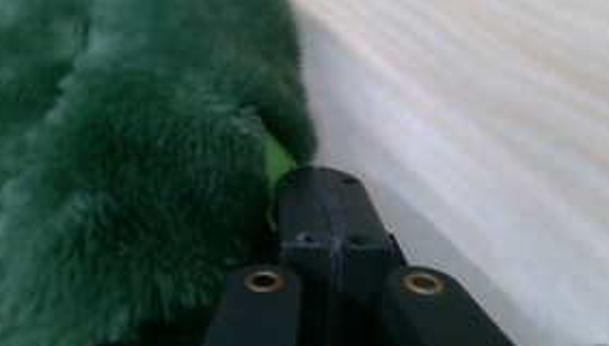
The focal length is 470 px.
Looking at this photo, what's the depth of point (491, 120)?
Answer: 5.0 inches
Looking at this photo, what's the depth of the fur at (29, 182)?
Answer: 2.9 inches
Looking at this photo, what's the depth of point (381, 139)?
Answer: 5.1 inches
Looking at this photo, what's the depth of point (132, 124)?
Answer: 3.1 inches
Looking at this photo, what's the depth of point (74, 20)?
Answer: 3.5 inches
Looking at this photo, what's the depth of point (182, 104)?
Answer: 3.2 inches
